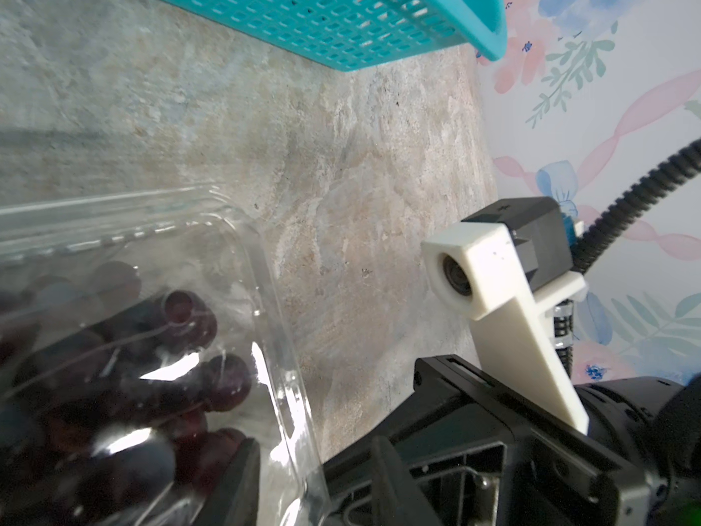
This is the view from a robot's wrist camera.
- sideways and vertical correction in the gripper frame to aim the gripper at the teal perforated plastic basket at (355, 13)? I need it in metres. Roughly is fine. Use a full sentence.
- To center the teal perforated plastic basket at (355, 13) on the tool axis, the gripper moves 0.02 m to the right and 0.12 m up.
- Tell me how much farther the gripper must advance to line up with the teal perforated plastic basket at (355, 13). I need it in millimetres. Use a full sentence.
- The remaining forward travel before the fingers are even with the teal perforated plastic basket at (355, 13) is 142 mm.
